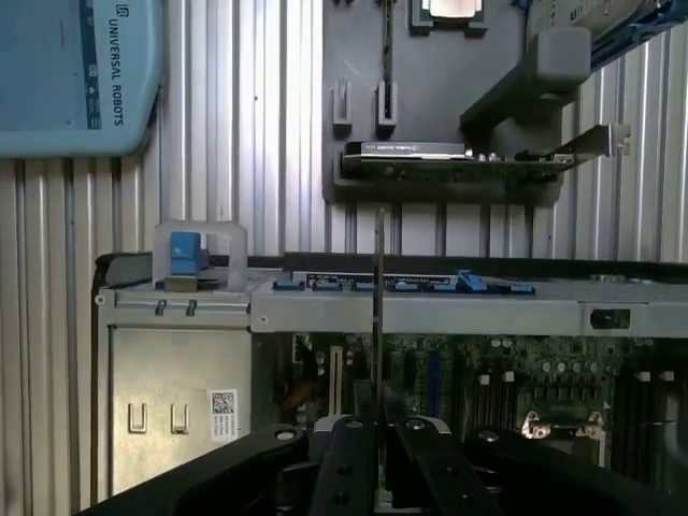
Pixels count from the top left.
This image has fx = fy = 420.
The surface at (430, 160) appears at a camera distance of 11.3 inches.
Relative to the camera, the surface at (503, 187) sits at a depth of 14.4 inches.
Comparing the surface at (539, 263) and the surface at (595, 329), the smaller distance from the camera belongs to the surface at (595, 329).
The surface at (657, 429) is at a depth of 14.3 inches.
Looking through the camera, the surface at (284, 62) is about 14.1 inches away.
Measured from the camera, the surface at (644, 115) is 14.9 inches away.
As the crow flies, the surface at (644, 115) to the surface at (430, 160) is 9.5 inches.
